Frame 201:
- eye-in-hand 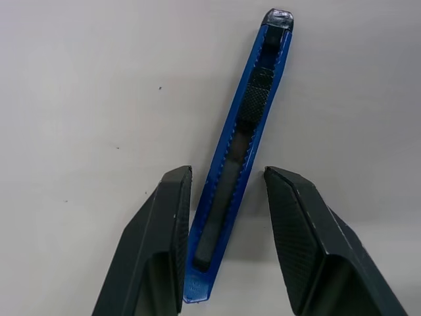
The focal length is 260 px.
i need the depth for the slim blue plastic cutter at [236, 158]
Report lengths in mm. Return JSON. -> {"estimate_mm": 103}
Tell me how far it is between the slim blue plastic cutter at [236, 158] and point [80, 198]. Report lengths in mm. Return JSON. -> {"estimate_mm": 72}
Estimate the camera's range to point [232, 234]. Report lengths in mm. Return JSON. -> {"estimate_mm": 104}
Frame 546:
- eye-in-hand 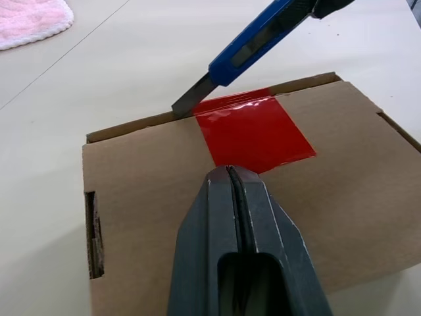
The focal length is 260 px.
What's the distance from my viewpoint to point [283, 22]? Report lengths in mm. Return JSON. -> {"estimate_mm": 107}
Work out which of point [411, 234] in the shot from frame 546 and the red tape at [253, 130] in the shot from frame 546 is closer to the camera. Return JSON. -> {"estimate": "point [411, 234] in the shot from frame 546"}
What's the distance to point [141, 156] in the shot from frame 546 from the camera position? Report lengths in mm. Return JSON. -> {"estimate_mm": 117}
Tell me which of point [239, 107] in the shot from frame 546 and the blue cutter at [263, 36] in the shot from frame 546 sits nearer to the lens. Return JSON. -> {"estimate": "blue cutter at [263, 36] in the shot from frame 546"}
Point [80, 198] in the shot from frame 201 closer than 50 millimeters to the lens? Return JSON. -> {"estimate": false}
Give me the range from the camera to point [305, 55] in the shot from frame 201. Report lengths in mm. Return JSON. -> {"estimate_mm": 114}
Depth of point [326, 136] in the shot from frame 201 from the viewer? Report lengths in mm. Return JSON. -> {"estimate_mm": 107}
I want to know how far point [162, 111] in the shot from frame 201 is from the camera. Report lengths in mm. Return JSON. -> {"estimate_mm": 119}
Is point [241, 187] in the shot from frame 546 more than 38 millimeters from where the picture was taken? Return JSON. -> {"estimate": true}
